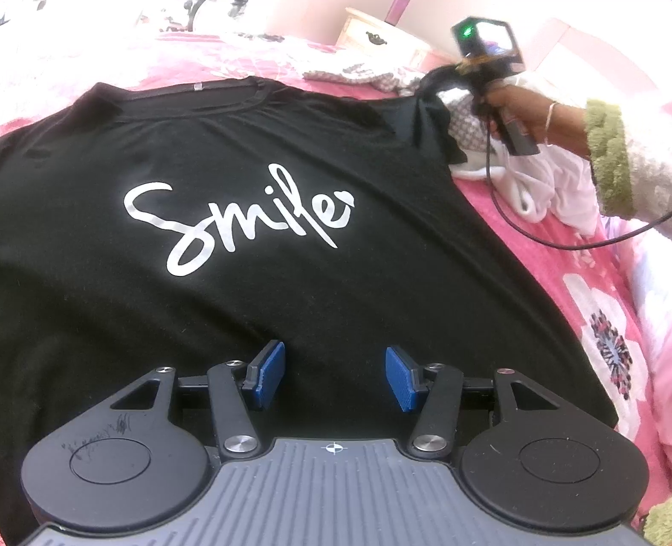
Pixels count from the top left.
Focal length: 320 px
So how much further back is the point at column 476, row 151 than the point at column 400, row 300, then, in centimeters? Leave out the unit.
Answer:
20.3
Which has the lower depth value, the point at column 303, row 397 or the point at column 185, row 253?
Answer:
point at column 303, row 397
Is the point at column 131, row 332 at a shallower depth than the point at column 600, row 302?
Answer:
yes
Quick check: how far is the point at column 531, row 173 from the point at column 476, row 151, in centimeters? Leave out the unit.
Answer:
8.8
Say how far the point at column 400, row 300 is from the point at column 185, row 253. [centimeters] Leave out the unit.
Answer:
13.8
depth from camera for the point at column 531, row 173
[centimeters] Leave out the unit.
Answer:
38.3
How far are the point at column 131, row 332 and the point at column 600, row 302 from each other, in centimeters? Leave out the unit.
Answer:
55.3
